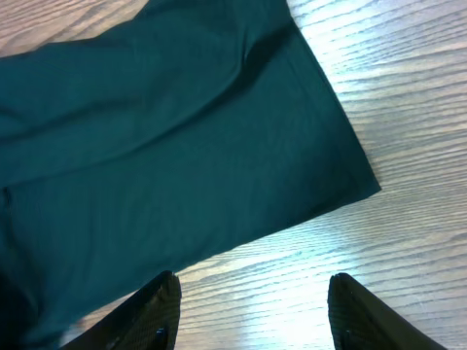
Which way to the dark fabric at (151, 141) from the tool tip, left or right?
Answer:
left
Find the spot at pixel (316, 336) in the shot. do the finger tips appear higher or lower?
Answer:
higher
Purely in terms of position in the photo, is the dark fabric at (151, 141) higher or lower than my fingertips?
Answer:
higher
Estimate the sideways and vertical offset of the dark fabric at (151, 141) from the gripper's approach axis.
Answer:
10.7 cm left, 3.5 cm down
